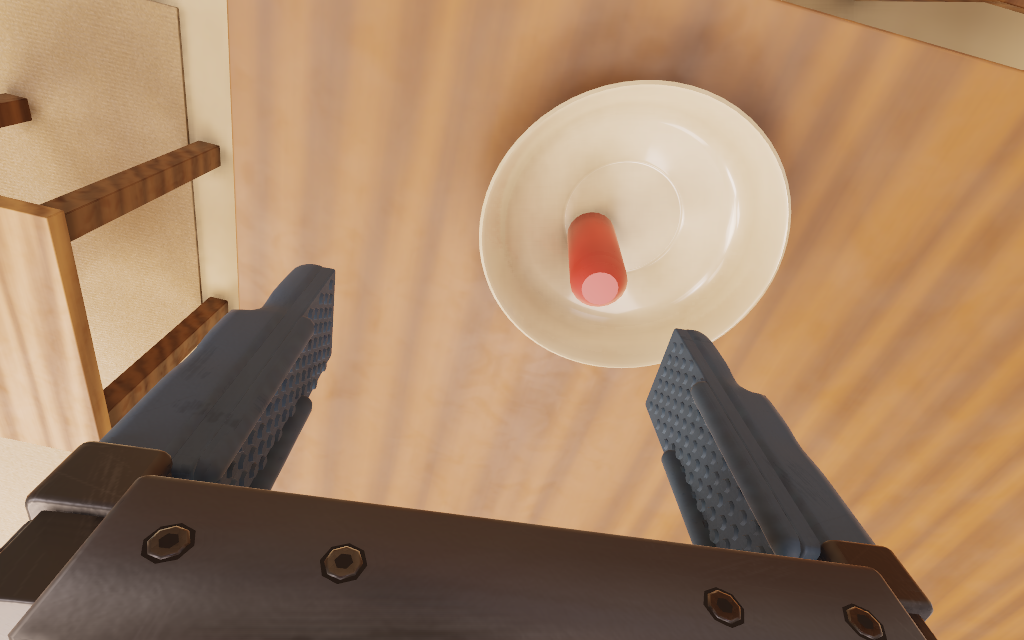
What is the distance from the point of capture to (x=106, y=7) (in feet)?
3.188

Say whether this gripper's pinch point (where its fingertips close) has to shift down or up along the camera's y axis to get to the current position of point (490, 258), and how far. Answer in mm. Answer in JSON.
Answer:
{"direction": "up", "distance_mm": 44}

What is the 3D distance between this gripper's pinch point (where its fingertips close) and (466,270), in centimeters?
23.8

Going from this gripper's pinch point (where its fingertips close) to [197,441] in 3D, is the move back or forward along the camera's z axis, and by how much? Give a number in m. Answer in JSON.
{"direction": "back", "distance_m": 0.073}

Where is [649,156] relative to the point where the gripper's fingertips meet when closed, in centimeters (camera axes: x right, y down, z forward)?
(8.8, -10.7, 17.4)

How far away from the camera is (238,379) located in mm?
95

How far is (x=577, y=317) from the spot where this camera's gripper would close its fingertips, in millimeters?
228

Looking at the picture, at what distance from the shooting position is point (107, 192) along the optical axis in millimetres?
827

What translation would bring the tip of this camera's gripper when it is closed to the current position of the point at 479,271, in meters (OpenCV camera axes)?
(-0.021, -0.041, 0.232)

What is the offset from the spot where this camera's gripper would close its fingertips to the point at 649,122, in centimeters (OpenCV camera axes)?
(8.3, -12.2, 15.7)

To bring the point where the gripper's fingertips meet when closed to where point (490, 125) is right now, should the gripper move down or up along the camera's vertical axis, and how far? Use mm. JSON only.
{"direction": "up", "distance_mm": 128}

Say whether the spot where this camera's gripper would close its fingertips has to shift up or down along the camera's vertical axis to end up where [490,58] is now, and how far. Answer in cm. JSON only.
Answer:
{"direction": "up", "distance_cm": 16.0}

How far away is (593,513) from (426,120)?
1.258 ft

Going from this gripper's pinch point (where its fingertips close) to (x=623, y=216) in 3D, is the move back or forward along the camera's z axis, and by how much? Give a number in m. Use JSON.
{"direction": "forward", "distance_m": 0.197}

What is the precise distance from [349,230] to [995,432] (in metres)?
0.534

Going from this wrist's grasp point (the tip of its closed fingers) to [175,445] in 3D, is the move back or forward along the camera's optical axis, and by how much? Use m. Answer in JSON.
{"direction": "back", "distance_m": 0.076}

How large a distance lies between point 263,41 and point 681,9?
9.56 inches

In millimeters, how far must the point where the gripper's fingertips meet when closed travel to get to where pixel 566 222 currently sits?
217

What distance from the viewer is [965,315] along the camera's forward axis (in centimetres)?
37.9

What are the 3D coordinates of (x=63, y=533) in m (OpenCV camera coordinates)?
(-0.054, 0.026, 0.064)
